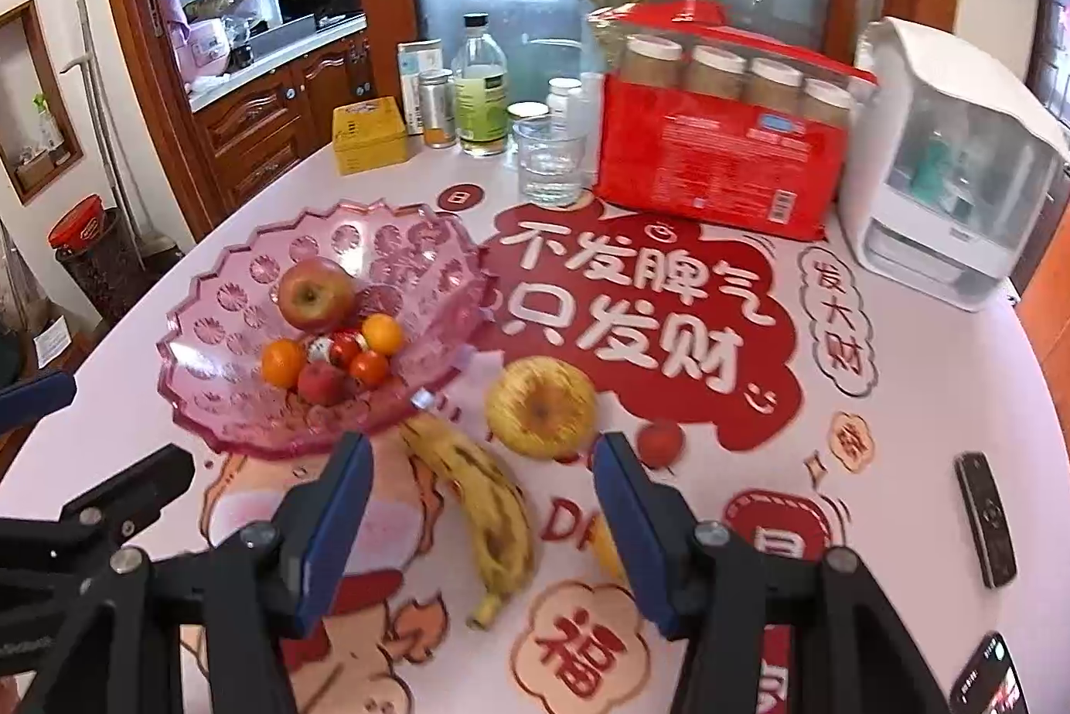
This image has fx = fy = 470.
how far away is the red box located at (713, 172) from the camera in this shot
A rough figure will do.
It's roughly 44 cm from the lens.
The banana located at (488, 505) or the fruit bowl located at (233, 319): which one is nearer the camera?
The banana.
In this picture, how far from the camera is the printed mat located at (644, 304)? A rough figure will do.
The depth is 41 cm.
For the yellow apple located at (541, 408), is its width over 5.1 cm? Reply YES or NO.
YES
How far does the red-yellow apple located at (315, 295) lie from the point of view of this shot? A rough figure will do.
About 37 cm.
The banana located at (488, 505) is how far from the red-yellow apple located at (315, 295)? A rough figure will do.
They're about 22 cm apart.
